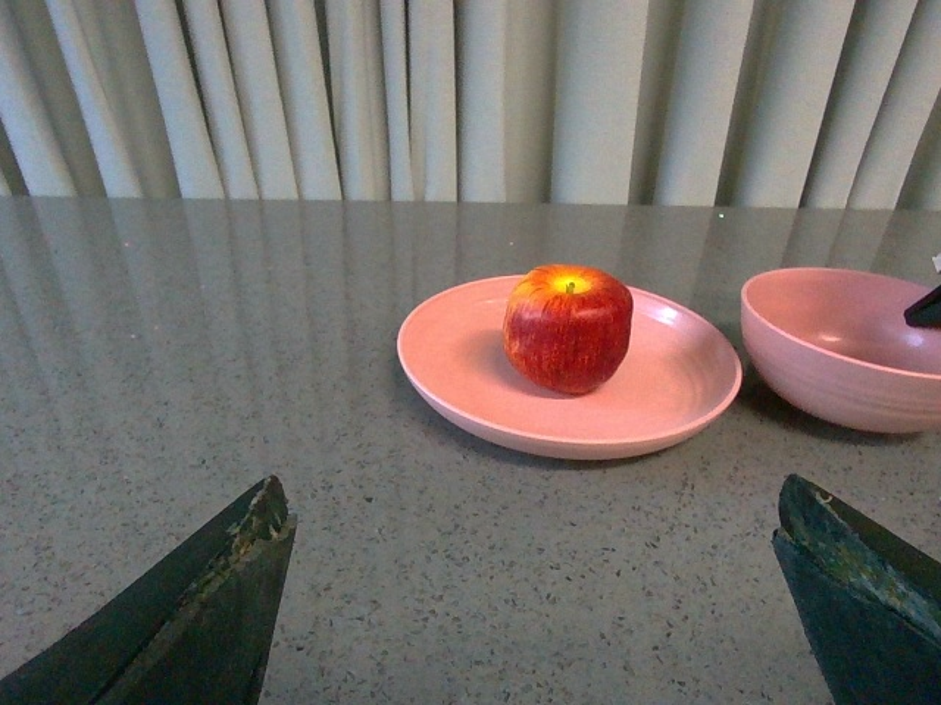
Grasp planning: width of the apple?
About 7 centimetres, judging by the image.
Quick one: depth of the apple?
The camera is 30 centimetres from the apple.
